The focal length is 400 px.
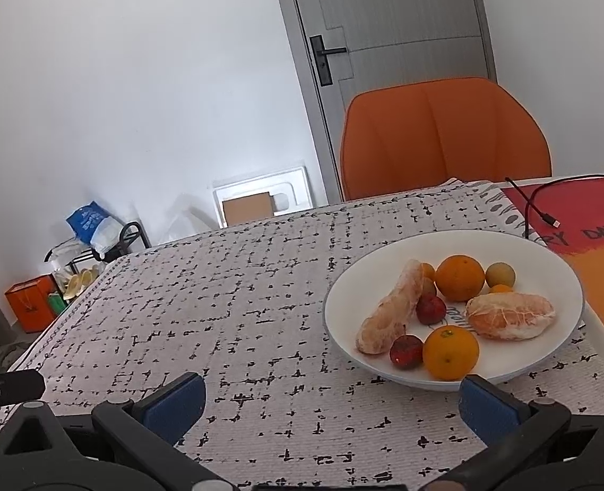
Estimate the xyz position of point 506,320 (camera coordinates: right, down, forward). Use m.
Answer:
(0.145, 0.052, 0.252)

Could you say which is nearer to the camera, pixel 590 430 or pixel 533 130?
pixel 590 430

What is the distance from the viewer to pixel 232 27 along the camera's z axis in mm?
1589

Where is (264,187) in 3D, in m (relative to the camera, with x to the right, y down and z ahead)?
(-0.180, -0.275, 1.864)

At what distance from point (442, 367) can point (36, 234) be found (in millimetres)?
2585

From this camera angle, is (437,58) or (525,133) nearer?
(525,133)

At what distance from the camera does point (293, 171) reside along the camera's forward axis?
183.3 cm

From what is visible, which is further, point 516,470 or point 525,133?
point 525,133

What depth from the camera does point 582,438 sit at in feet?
0.211

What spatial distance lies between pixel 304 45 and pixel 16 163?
5.940 feet

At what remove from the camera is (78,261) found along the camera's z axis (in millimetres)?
1990

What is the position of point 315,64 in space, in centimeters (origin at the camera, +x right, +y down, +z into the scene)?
(4.6, -80.0, 162.2)

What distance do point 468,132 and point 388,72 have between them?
3.087 ft

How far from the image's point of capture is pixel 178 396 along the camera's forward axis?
0.107 m

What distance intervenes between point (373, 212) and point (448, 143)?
397 millimetres

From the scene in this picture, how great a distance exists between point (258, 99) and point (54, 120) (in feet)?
3.876

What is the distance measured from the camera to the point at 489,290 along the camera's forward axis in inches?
12.60

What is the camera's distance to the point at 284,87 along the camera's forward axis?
66.47 inches

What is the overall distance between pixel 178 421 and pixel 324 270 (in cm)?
34.3

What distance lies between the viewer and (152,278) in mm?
558

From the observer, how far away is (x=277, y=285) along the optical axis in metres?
0.435

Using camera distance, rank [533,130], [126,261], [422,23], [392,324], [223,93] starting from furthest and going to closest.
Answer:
1. [223,93]
2. [422,23]
3. [533,130]
4. [126,261]
5. [392,324]

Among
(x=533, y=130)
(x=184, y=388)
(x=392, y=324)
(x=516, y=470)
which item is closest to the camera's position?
(x=516, y=470)
